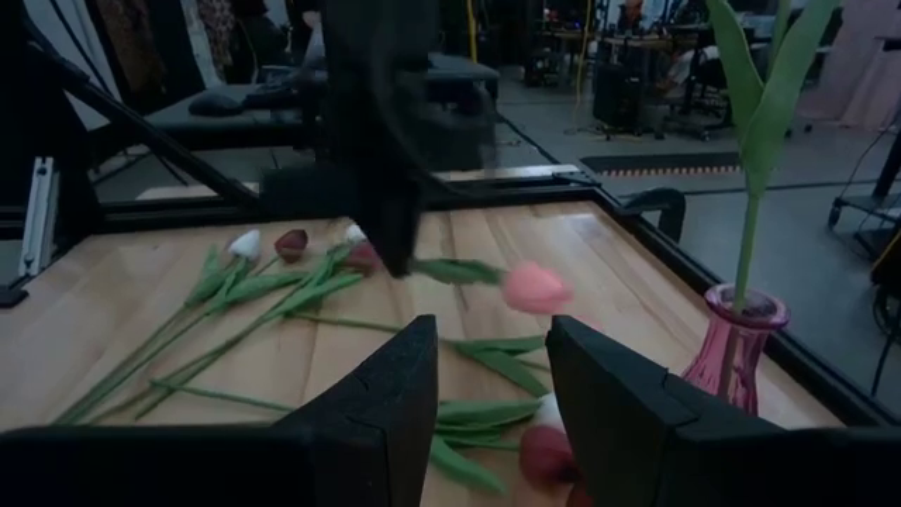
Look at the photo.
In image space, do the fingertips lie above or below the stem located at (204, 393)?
In the 2D image, the fingertips are above the stem located at (204, 393).
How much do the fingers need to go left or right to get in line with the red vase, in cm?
Best guess: 11.4 centimeters to the right.
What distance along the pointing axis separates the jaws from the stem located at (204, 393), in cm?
About 19.2 centimeters, forward only.
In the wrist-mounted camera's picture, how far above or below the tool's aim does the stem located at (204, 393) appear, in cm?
Around 16.6 centimeters down, I think.
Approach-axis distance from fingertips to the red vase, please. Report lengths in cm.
Looks like 7.5 centimeters.
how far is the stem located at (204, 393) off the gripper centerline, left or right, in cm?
Should be 20.3 centimeters to the left.
